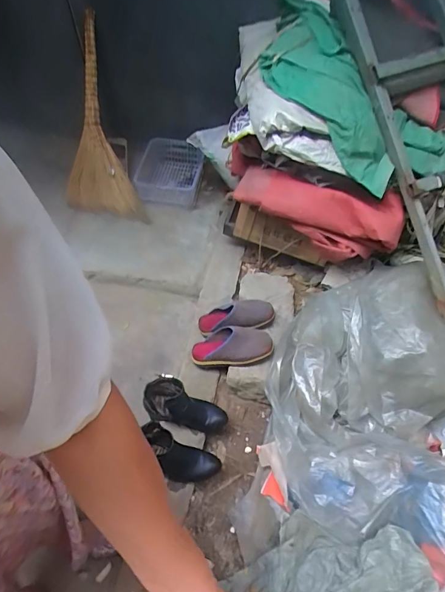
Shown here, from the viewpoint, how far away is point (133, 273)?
1.612 meters

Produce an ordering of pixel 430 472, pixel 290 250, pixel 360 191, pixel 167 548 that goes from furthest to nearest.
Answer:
pixel 290 250 → pixel 360 191 → pixel 430 472 → pixel 167 548

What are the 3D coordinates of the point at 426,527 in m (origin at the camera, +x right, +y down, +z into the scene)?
(0.502, 0.570, 0.992)

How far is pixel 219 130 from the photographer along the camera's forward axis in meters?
1.576

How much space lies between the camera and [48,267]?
27.8cm

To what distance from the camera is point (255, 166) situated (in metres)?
1.348

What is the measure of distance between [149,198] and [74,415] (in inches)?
61.64

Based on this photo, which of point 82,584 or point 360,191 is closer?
point 82,584

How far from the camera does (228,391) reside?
48.13 inches

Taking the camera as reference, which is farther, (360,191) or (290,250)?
(290,250)

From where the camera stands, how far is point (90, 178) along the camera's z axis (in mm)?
1693

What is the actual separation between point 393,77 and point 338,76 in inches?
13.02

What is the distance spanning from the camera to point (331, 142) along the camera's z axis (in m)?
1.156

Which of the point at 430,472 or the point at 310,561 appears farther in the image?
the point at 430,472

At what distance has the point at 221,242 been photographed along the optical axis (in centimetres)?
164.8

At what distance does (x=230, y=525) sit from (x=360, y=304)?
74.4cm

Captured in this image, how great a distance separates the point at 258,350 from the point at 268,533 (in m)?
0.477

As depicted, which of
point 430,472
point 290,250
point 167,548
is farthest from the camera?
point 290,250

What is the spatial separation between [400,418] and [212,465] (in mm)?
561

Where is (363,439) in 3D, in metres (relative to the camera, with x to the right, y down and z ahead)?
(0.405, 0.412, 1.163)

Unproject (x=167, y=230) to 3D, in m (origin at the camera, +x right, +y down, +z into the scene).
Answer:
(-0.233, -0.275, 1.742)

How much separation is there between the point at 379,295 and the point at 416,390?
296 millimetres

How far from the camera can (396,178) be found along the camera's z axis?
3.863 feet
